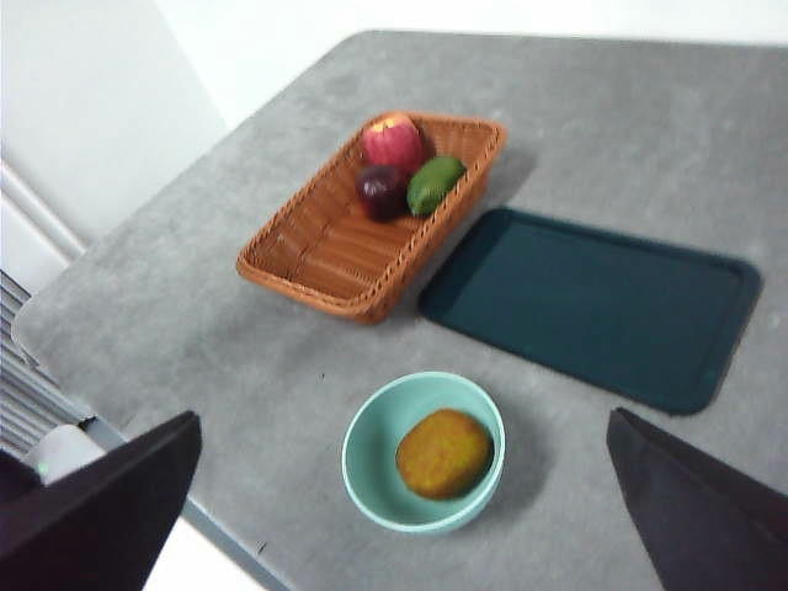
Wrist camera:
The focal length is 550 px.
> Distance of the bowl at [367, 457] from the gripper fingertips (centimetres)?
32 cm
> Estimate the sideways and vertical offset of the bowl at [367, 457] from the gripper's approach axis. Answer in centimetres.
3 cm to the left, 20 cm down
